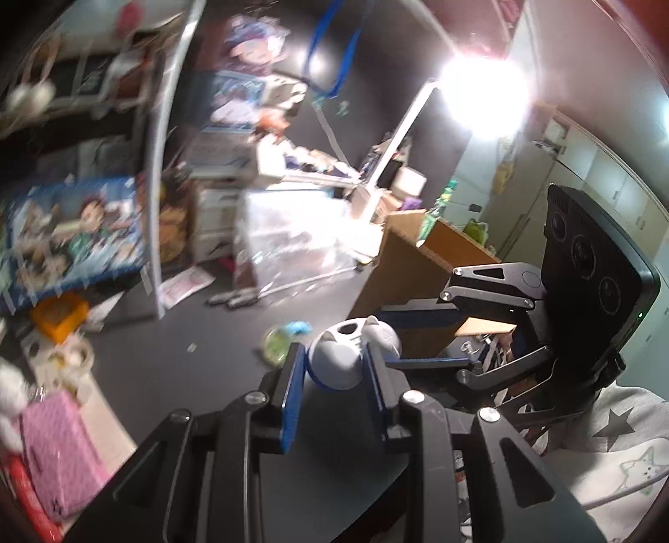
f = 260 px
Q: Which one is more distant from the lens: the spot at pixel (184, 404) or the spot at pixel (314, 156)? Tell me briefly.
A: I'd go with the spot at pixel (314, 156).
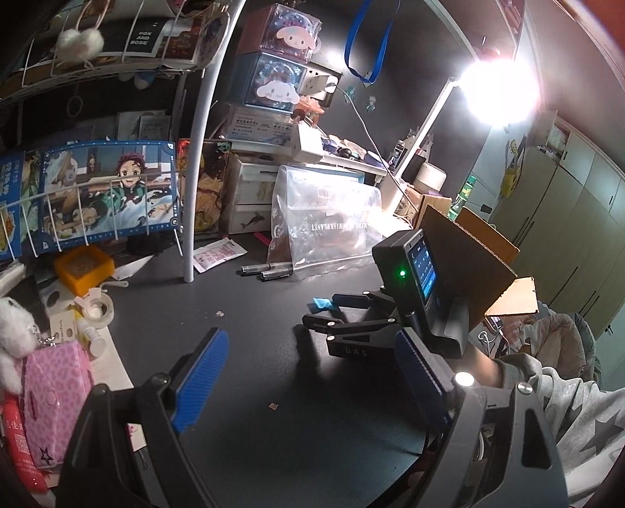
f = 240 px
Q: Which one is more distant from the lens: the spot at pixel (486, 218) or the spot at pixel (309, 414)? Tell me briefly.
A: I'd go with the spot at pixel (486, 218).
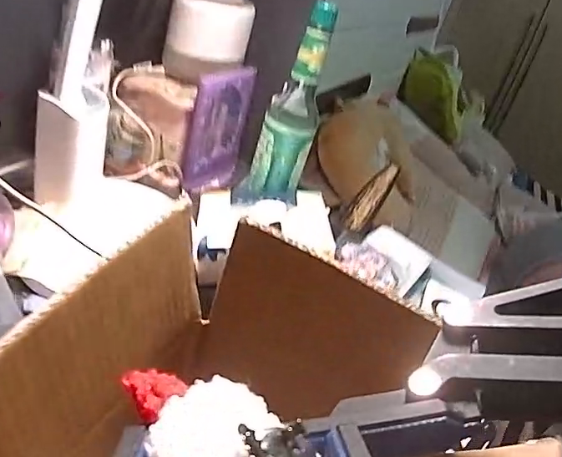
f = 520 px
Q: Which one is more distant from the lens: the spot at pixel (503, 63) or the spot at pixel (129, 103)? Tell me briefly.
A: I'd go with the spot at pixel (503, 63).
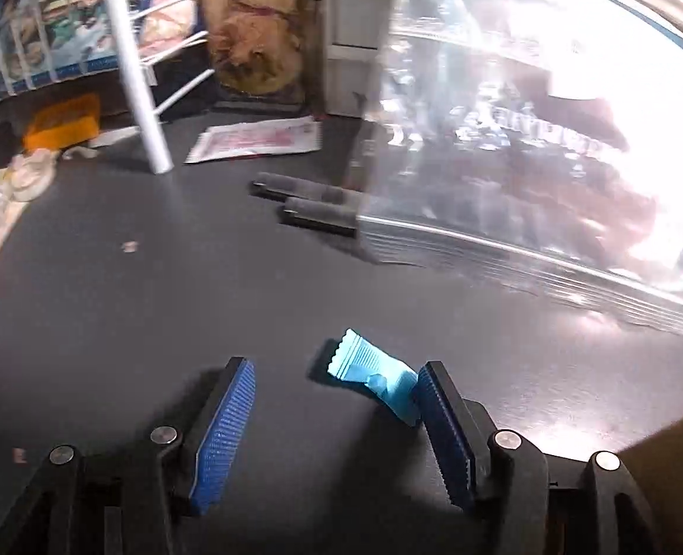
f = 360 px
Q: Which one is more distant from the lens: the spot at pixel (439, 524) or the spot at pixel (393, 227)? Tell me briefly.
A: I'd go with the spot at pixel (393, 227).
